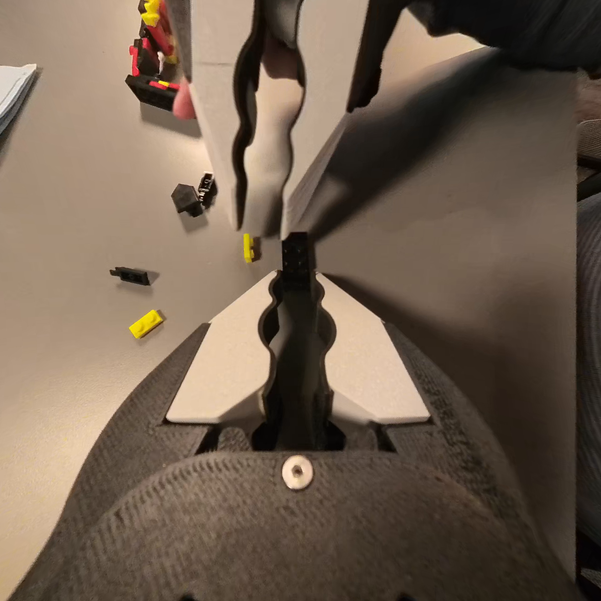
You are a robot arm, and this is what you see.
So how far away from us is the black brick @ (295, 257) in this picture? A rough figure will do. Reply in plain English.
Somewhere near 152 mm.

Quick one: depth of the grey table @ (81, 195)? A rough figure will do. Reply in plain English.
Roughly 171 mm.

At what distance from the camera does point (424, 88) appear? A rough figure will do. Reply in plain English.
Its depth is about 201 mm.

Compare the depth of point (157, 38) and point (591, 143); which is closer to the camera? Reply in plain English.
Point (157, 38).

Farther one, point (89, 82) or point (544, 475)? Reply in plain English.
Point (89, 82), I'd say.

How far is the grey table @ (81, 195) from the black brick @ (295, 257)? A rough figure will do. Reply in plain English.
approx 153 mm

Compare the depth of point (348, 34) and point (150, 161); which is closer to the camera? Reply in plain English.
Point (348, 34) is nearer.

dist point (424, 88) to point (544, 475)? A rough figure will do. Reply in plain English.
roughly 268 mm

